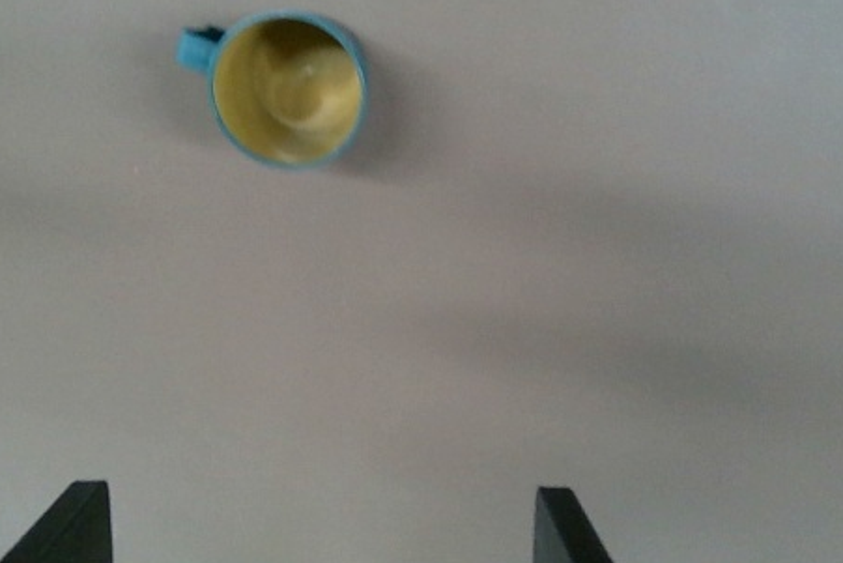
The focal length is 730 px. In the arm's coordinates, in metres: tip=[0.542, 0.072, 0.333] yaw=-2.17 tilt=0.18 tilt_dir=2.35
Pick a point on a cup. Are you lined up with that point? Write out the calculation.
Cup: pixel (286, 72)
Going straight down, the gripper lands at: (373, 179)
Offset right in the picture: about -0.054 m
Offset up in the picture: about 0.072 m
Picture right, in the arm's axes = (cos(yaw), sin(yaw)) = (cos(-2.17), sin(-2.17)) = (-0.564, -0.826)
Picture up, in the arm's axes = (-sin(yaw), cos(yaw)) = (0.826, -0.564)
Move = offset right * picture right + offset up * picture up = -0.054 * (-0.564, -0.826) + 0.072 * (0.826, -0.564) = (0.090, 0.004) m
Goal = tip + move = (0.542, 0.072) + (0.090, 0.004) = (0.632, 0.076) m
Length of the move = sqrt(0.090^2 + 0.004^2) = 0.090 m
Lined up (within 0.02 m)? 0.090 >= 0.02, so no
